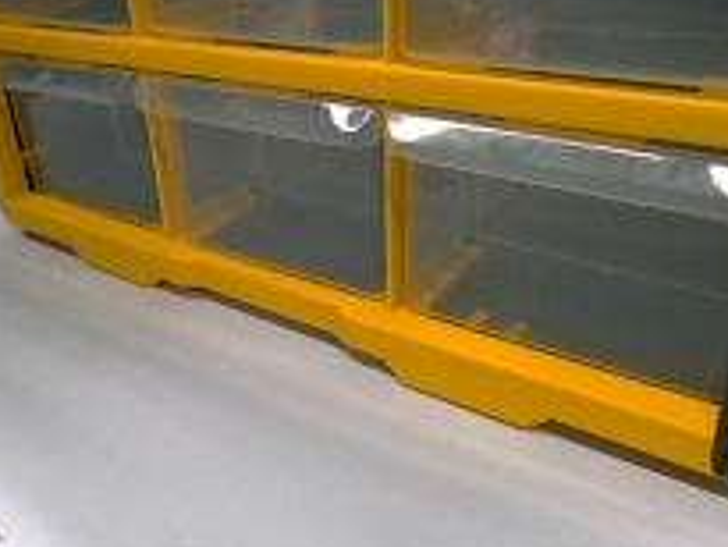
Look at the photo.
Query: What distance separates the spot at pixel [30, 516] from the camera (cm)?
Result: 24.3 cm.
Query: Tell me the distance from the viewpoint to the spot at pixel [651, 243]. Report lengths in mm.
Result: 239 mm.
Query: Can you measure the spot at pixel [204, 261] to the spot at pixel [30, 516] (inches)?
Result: 5.3 in.
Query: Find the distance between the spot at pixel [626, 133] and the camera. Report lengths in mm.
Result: 217 mm.
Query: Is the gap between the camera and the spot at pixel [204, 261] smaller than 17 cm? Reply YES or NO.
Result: NO.
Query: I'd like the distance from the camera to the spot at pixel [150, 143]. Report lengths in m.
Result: 0.333 m.
